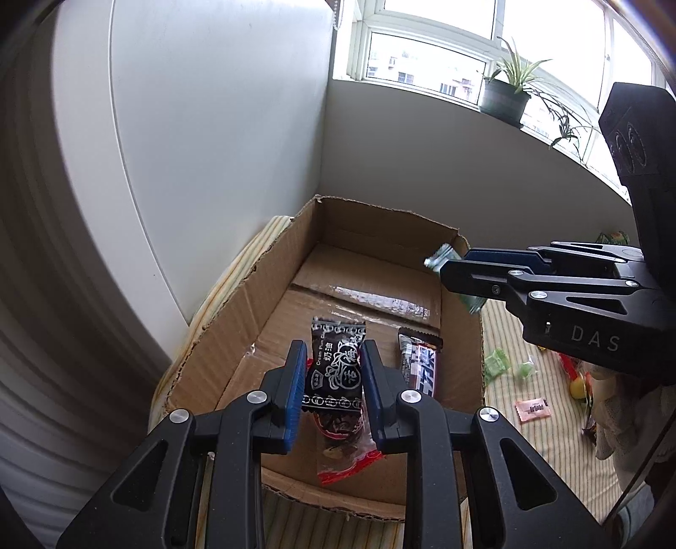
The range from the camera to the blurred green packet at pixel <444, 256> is 5.4 inches.
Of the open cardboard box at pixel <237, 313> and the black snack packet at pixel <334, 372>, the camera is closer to the black snack packet.
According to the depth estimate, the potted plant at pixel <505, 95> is 17.4 inches from the camera.
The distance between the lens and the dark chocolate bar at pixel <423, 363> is 7.1 inches.
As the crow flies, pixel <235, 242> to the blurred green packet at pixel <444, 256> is 8.8 inches.
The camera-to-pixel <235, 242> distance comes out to 10.8 inches.
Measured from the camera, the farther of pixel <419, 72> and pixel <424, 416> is pixel <419, 72>.
